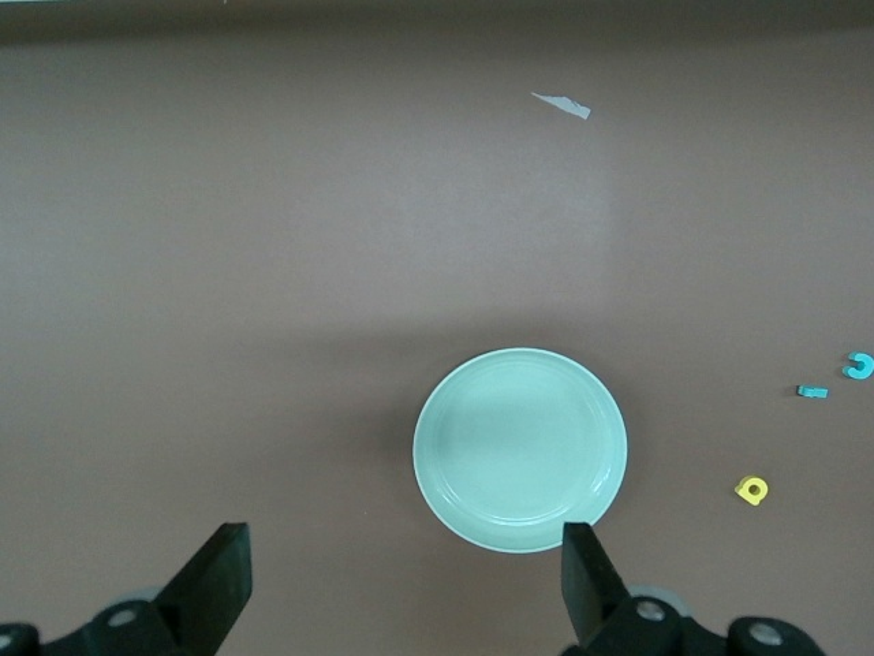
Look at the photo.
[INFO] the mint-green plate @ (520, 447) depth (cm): 50.9
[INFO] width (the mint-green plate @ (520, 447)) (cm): 19.5
